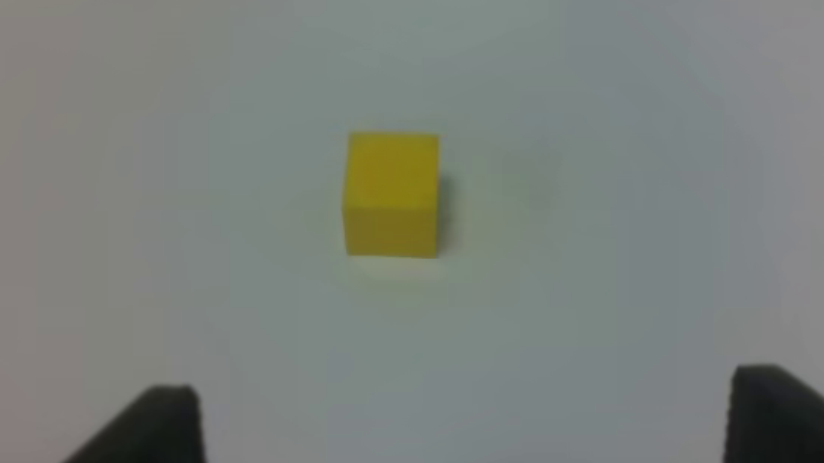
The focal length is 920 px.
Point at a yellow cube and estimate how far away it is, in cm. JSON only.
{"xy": [395, 167], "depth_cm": 39.1}
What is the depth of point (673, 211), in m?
0.425
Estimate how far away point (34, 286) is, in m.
0.394
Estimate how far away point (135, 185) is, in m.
0.428
